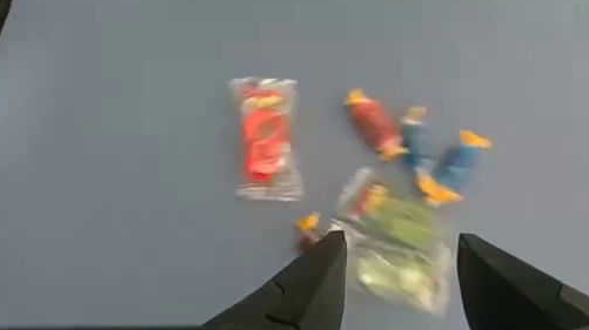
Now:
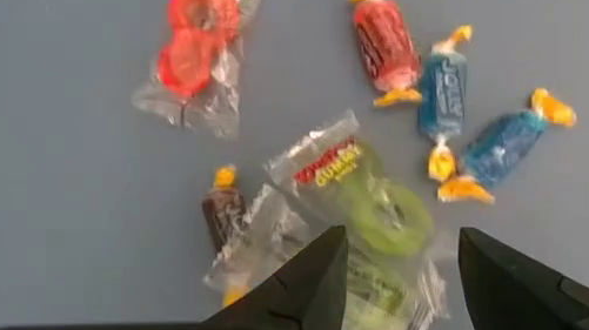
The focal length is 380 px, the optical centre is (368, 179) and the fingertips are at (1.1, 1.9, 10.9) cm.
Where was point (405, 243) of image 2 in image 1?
[423, 233]
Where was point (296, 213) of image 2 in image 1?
[357, 230]
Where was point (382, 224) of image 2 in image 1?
[407, 225]
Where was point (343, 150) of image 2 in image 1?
[372, 189]
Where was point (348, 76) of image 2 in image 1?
[358, 147]
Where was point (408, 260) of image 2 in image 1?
[426, 243]
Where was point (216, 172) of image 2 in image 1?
[306, 219]
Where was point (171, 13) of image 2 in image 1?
[246, 133]
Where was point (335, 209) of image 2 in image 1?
[381, 223]
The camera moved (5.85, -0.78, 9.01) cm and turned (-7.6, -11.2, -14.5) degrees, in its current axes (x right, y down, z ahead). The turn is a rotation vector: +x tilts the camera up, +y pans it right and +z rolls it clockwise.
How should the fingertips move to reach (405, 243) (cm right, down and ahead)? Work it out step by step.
In image 1: (423, 233)
Lens distortion: small
Without the rotation = (423, 233) rotated by (7.6, 11.2, 14.5) degrees = (490, 206)
Shift in x = 490 - 405 = 85 px
Pixels from centre = 490 - 368 = 122 px
Depth = (focal length * move right - pixels from centre * move ahead) / shift = (380 * 5.85 - 122 * 9.01) / 85 = (2223 - 1099.22) / 85 = 1123.78 / 85 = 13.2 cm
Right of the camera = (x - centre x) * depth / focal length = (405 - 368) * 13.2 / 380 = 1.3 cm
Down from the camera = (y - centre y) * depth / focal length = (243 - 179) * 13.2 / 380 = 2.2 cm
Offset = (right, down, depth) - fingertips = (1.3, 2.2, 13.2) - (1.1, 1.9, 10.9) = (0.2, 0.3, 2.3) cm
If I closed now, would that point be between the fingertips? no
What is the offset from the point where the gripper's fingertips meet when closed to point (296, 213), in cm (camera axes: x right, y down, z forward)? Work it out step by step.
In image 1: (357, 230)
Lens distortion: small
Without the rotation = (357, 230) rotated by (7.6, 11.2, 14.5) degrees = (425, 185)
Shift in x = 425 - 296 = 129 px
Pixels from centre = 425 - 368 = 57 px
Depth = (focal length * move right - pixels from centre * move ahead) / shift = (380 * 5.85 - 57 * 9.01) / 129 = (2223 - 513.57) / 129 = 1709.43 / 129 = 13.3 cm
Right of the camera = (x - centre x) * depth / focal length = (296 - 368) * 13.3 / 380 = -2.5 cm
Down from the camera = (y - centre y) * depth / focal length = (213 - 179) * 13.3 / 380 = 1.2 cm
Offset = (right, down, depth) - fingertips = (-2.5, 1.2, 13.3) - (1.1, 1.9, 10.9) = (-3.6, -0.7, 2.4) cm
If I closed now, would that point be between the fingertips? no
